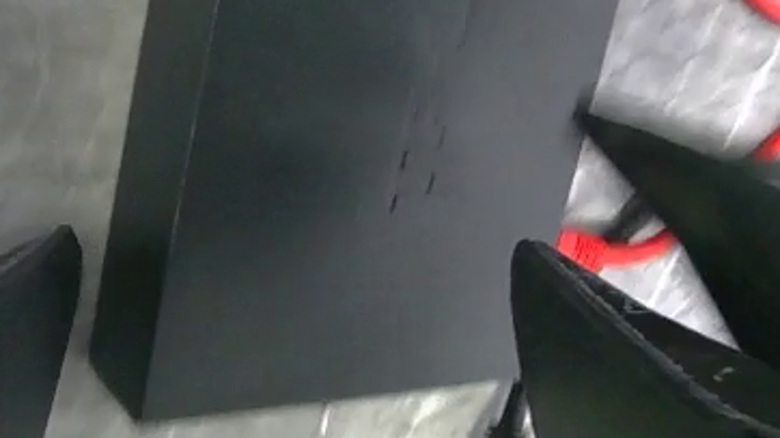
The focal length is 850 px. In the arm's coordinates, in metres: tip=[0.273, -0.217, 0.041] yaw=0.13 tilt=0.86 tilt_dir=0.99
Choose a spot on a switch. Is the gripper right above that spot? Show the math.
Switch: pixel (393, 1)
Going straight down, the gripper lands at: (283, 252)
Error right in the picture ~ 0.023 m
Error up in the picture ~ 0.043 m
Picture right, in the arm's axes = (cos(yaw), sin(yaw)) = (cos(0.13), sin(0.13)) = (0.992, 0.130)
Picture up, in the arm's axes = (-sin(yaw), cos(yaw)) = (-0.130, 0.992)
Move = error right * picture right + error up * picture up = 0.023 * (0.992, 0.130) + 0.043 * (-0.130, 0.992) = (0.017, 0.046) m
New position = tip + move = (0.273, -0.217) + (0.017, 0.046) = (0.290, -0.171) m
Distance to move = sqrt(0.017**2 + 0.046**2) = 0.049 m
Lined up (within 0.02 m)? 0.049 >= 0.02, so no
